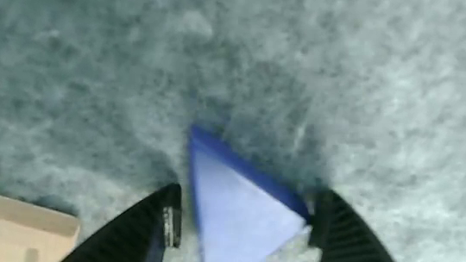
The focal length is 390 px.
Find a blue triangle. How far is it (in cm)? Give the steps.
Position in the image: (247, 215)
Endpoints: (195, 214), (302, 200)
Apparent span = sqrt((302 - 195)**2 + (214 - 200)**2) = 108 px
Actual span ~ 3.2 cm
Depth = focal length * actual span / apparent span = 390 * 3.2 / 108 = 11.6 cm
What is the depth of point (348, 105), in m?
0.11
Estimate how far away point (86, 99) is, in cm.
10.7
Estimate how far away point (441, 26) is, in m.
0.10
